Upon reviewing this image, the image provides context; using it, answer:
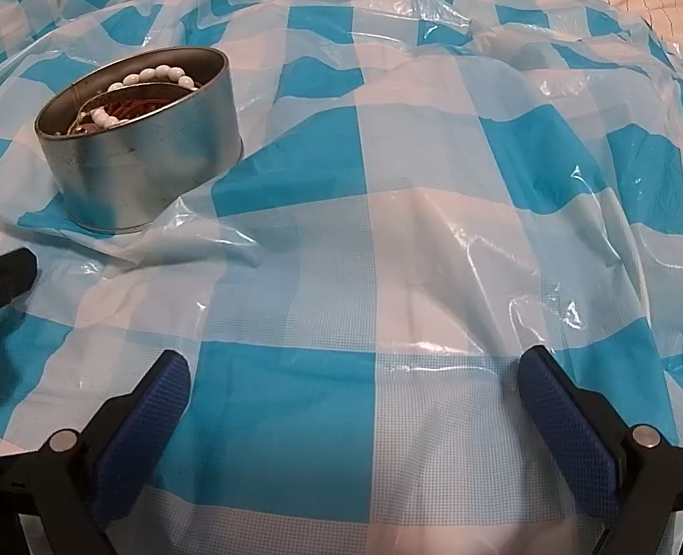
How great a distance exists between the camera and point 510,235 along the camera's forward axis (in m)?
0.127

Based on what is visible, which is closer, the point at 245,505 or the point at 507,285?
the point at 245,505

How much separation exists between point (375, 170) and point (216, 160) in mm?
71

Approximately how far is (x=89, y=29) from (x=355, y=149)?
289mm

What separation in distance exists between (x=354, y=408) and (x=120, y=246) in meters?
0.106

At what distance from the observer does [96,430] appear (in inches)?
2.86

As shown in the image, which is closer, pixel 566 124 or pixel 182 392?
pixel 182 392

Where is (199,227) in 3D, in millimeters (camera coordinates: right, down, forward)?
(-52, -17, 141)

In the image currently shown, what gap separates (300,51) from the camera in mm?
246

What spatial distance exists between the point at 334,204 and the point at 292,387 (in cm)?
6.2

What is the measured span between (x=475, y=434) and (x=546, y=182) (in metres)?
0.099

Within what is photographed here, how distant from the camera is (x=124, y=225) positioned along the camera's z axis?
0.151 m

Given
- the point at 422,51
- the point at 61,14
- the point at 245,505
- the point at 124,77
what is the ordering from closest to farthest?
1. the point at 245,505
2. the point at 124,77
3. the point at 422,51
4. the point at 61,14

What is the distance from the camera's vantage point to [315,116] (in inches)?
6.21

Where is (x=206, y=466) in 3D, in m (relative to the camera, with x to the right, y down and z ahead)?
(-0.037, 0.053, 0.099)

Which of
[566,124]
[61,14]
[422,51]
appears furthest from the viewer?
[61,14]

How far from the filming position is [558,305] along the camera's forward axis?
120mm

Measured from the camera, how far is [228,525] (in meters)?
0.088

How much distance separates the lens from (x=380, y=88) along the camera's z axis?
0.167 m

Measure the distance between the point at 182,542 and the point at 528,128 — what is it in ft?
0.645

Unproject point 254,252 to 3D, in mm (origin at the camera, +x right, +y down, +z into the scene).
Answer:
(-31, -9, 144)

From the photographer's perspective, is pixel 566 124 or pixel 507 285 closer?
pixel 507 285

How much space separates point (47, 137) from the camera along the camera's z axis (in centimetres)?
12.2
